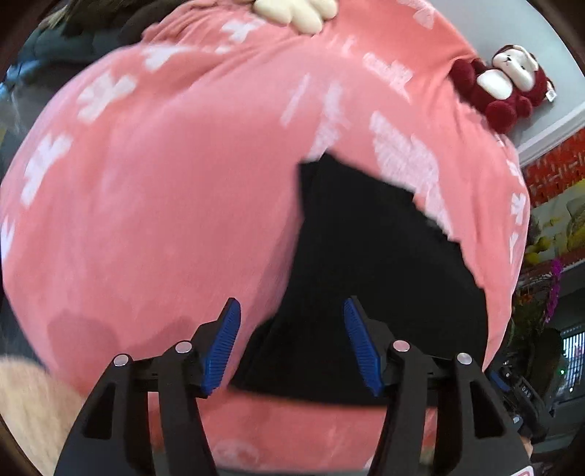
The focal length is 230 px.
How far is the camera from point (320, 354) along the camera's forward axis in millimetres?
183

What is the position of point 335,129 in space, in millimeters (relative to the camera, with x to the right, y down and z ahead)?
(59, -166, 289)

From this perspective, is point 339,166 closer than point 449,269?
Yes

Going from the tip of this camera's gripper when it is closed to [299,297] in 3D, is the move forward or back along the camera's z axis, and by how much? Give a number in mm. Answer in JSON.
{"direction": "forward", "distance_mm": 57}

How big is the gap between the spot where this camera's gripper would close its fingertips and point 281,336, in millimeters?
61

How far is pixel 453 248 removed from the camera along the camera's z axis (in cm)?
32.2

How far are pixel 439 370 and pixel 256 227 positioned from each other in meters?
0.178

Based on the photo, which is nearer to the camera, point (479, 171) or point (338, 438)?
point (338, 438)

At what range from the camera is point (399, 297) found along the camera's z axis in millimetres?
231

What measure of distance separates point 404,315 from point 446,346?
113 millimetres

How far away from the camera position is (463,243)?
40.4cm

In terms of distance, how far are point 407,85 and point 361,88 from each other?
45.0 centimetres

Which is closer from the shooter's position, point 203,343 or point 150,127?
point 203,343

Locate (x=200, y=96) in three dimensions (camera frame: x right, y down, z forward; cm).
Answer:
(-12.8, -20.5, 24.4)

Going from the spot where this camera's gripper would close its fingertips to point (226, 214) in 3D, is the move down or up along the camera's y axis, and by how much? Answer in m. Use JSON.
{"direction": "up", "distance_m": 0.063}

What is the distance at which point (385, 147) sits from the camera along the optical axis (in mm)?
329

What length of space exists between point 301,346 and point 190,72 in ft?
1.398

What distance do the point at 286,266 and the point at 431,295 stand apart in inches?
7.78

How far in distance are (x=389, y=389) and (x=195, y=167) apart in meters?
0.232

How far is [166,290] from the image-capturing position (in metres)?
0.163

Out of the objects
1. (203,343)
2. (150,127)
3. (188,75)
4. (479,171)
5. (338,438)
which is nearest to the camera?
(203,343)

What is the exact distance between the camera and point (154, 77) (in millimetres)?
240

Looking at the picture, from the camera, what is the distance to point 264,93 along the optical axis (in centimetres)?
27.6

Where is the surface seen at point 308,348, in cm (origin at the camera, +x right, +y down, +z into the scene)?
(1.3, 8.8, 18.1)

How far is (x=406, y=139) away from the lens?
38.5 cm

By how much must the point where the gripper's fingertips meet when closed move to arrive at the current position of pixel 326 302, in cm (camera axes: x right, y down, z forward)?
(2.9, 1.5, 6.4)

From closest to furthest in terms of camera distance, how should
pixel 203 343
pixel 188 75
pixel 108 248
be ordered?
pixel 203 343
pixel 108 248
pixel 188 75
